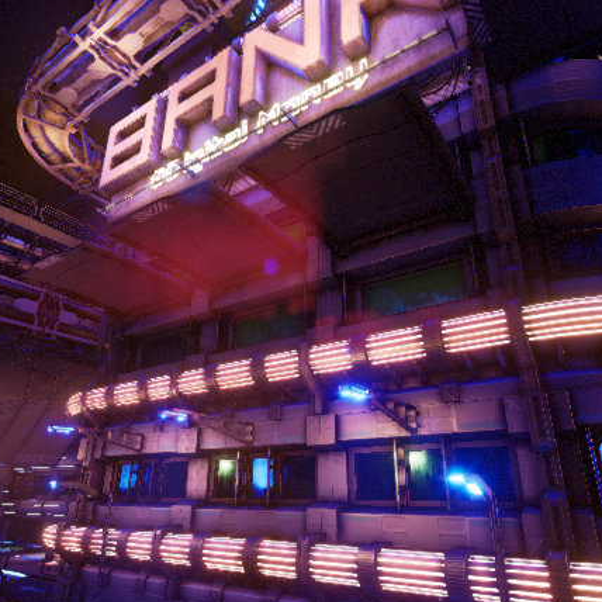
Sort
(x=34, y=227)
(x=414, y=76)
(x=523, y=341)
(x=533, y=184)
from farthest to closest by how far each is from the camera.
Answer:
(x=34, y=227) > (x=414, y=76) > (x=533, y=184) > (x=523, y=341)

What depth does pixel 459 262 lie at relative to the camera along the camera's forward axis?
38.5ft

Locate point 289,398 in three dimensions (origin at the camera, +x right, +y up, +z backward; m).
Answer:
(-0.33, -2.81, -12.81)

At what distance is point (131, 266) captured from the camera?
14.8m

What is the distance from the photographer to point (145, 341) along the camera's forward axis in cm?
1833

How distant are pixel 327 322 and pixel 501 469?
19.5 ft

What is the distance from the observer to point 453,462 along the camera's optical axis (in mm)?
10037

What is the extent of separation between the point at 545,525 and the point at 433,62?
1144 cm

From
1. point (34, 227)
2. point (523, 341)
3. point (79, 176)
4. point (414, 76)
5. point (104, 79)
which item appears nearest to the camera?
point (523, 341)

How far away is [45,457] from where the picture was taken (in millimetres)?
29850

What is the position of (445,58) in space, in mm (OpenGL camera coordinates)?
(3872, 6476, -12135)

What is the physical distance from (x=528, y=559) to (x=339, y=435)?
4.81 metres

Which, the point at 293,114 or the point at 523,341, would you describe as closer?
the point at 523,341

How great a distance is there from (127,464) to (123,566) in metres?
3.47

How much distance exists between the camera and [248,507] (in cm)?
1251

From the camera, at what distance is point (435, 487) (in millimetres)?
10253

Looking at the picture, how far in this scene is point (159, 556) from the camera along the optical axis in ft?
40.6

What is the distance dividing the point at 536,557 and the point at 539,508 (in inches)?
35.1

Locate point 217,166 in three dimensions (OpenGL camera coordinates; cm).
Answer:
(-299, 481, -1646)

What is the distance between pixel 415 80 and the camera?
12.8 metres

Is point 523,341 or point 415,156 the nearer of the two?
point 523,341

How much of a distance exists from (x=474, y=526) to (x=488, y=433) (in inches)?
74.5

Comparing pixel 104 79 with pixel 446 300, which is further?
pixel 104 79
